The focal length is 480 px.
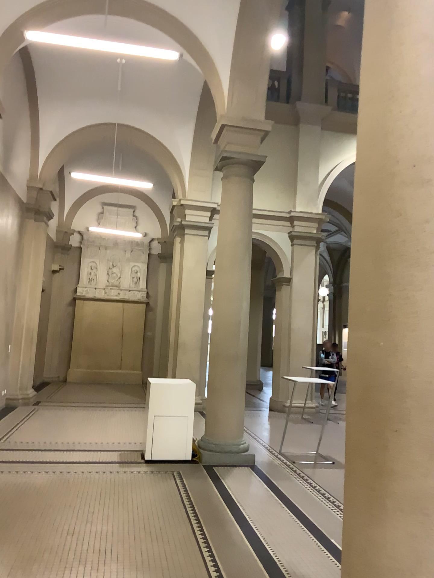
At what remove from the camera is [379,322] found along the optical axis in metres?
2.47

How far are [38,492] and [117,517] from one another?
2.87 ft

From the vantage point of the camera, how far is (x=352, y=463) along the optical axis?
8.02 feet

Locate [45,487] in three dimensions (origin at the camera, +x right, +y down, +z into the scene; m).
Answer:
(-1.63, 1.96, 4.58)

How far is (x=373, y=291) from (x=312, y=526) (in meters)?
2.61

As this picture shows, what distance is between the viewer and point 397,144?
252 centimetres

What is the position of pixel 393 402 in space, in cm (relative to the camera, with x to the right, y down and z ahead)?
(87, 59, 237)

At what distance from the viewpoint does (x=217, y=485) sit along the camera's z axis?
4980 millimetres

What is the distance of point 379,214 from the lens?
254cm

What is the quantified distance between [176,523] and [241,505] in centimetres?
72

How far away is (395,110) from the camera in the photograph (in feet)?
8.39

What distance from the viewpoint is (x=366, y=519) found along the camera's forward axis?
2355 mm

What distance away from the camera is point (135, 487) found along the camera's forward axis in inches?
188

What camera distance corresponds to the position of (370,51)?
2697 millimetres

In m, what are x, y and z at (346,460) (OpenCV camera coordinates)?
(0.67, 0.92, 2.48)
